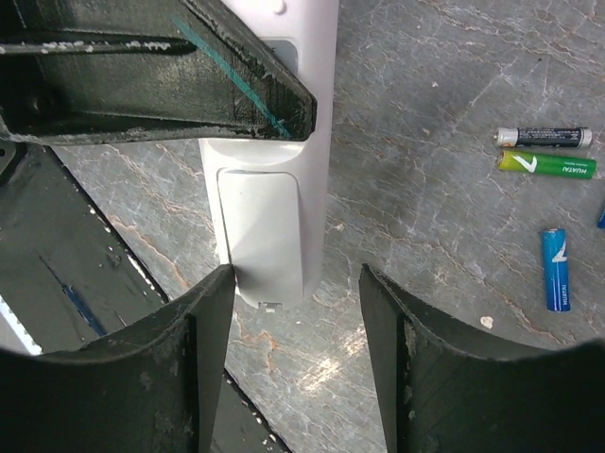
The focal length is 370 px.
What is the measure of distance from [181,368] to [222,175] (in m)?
0.063

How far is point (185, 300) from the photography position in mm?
106

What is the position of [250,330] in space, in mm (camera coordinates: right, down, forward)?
(-34, 69, 244)

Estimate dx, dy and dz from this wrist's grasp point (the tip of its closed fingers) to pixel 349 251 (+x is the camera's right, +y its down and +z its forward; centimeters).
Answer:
(3.1, -0.3, 7.4)

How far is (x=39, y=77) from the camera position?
9.7 cm

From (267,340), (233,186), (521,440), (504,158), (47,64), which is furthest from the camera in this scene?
(267,340)

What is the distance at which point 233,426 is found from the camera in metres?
0.251

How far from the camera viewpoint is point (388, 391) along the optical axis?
105 mm

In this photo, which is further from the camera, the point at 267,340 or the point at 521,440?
the point at 267,340

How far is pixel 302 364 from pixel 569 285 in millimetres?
158

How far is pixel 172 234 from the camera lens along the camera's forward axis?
0.256 metres

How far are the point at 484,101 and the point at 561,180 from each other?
5.8 centimetres

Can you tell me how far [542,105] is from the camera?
0.192 meters

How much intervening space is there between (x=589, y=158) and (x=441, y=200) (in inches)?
2.93

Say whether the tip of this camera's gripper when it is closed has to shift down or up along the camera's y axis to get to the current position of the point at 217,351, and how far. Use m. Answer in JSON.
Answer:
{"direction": "down", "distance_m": 0.023}

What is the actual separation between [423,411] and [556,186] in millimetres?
171

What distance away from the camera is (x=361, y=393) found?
22.7 centimetres

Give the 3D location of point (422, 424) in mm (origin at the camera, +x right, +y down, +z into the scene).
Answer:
(25, 41, 77)

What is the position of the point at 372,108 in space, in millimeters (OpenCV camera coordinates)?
(42, -69, 215)

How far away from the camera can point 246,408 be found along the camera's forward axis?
0.811ft

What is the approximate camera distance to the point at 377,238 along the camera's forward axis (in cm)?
21.9

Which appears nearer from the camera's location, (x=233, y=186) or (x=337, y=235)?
(x=233, y=186)

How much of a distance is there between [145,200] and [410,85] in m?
0.190

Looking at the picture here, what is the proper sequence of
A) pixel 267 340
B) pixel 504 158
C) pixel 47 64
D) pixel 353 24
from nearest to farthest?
pixel 47 64 < pixel 504 158 < pixel 353 24 < pixel 267 340

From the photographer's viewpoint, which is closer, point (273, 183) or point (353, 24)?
point (273, 183)

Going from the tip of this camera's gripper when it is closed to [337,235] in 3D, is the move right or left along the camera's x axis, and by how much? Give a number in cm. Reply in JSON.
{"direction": "right", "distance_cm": 2.4}

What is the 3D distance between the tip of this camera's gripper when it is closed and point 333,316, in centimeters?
9.0
